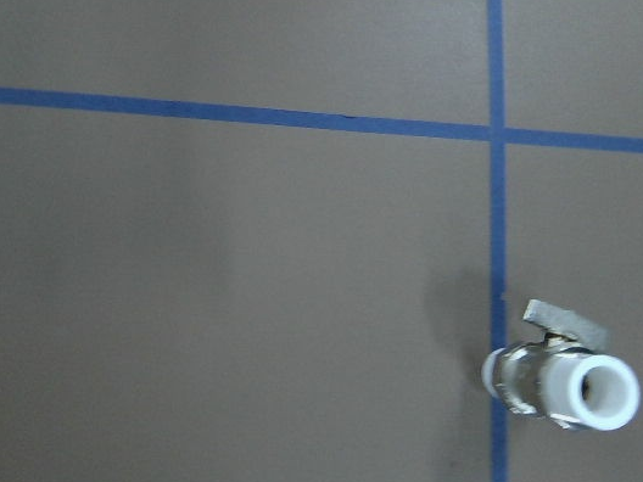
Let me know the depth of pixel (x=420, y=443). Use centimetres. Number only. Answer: 33.5
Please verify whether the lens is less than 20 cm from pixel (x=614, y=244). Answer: no
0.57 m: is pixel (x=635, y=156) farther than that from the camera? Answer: no
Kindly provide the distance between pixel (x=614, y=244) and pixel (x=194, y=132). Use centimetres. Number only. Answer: 27.2
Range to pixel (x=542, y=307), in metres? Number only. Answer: 0.300
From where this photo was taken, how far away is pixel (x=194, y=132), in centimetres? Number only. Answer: 34.4
